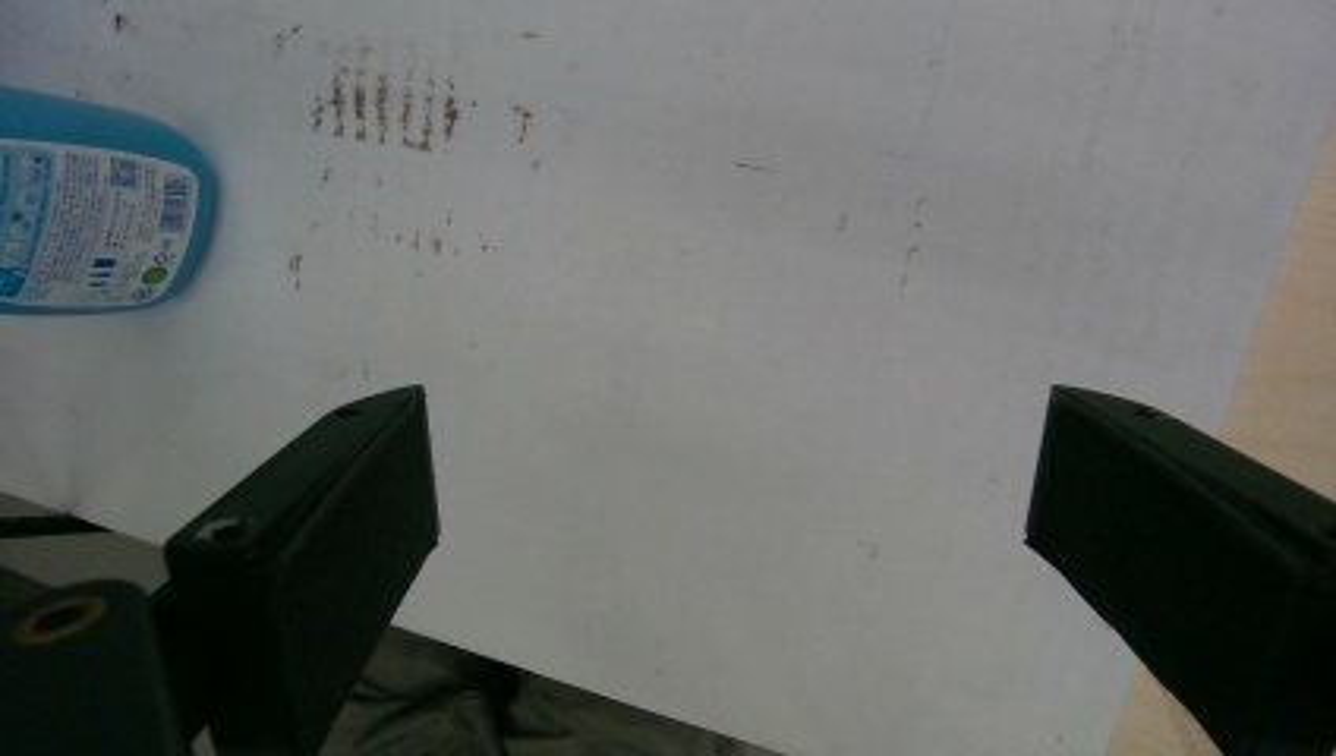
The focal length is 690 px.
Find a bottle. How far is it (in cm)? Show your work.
Location: (108, 184)
Edges: (108, 108), (108, 310)
Size in the image = 310 - 108 = 202 px
True size ≈ 8.3 cm
Depth = focal length · true size / size in the image = 690 · 8.3 / 202 = 28.4 cm
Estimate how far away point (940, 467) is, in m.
0.259
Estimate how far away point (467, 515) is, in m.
0.312
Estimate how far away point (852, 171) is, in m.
0.253
